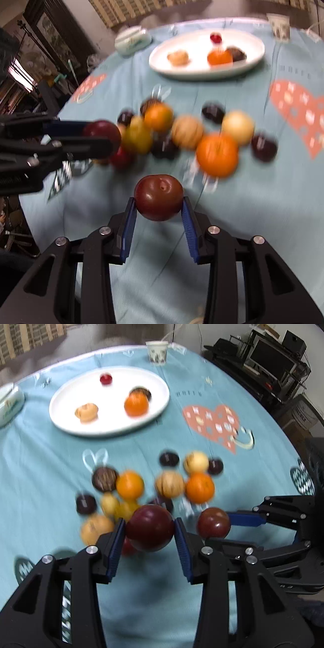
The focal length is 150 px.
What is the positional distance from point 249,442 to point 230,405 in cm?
12.0

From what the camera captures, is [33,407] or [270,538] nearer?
[270,538]

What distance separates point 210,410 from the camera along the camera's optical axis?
1.022ft

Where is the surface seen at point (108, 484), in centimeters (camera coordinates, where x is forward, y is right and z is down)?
(19.6, -7.1, -0.2)

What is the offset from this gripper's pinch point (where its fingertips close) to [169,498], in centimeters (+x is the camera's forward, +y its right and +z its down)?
(6.9, 2.0, -1.6)

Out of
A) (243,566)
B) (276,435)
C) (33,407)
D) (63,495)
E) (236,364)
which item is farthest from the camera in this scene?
(236,364)

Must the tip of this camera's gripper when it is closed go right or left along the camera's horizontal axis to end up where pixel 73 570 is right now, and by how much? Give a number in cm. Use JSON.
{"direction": "left", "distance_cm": 2.9}

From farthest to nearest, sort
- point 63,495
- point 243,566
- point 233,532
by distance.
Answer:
point 233,532 → point 63,495 → point 243,566

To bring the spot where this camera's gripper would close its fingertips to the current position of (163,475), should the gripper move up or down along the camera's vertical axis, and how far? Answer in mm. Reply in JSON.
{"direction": "up", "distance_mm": 44}

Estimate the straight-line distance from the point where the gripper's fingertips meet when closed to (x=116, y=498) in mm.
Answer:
80

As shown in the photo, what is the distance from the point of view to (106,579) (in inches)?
2.49

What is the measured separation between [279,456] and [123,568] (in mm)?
413

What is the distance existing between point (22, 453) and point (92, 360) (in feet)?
1.344

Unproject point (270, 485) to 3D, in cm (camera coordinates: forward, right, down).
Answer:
(26.3, 22.9, 0.1)

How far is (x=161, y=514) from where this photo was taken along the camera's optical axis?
0.361 feet

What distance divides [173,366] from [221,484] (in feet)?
1.356

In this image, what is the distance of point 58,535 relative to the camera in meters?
0.170

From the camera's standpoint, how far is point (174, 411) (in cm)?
29.2

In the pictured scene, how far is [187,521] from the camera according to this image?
211mm

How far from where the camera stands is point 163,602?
15.9cm

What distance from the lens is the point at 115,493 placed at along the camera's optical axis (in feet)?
0.676

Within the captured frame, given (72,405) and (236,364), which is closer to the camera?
(72,405)

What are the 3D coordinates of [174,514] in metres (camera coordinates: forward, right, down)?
(0.212, 0.018, 0.040)

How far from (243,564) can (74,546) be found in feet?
0.639

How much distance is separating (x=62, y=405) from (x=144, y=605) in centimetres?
39.6

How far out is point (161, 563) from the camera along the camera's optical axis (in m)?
0.182

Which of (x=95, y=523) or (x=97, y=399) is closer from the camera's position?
(x=95, y=523)
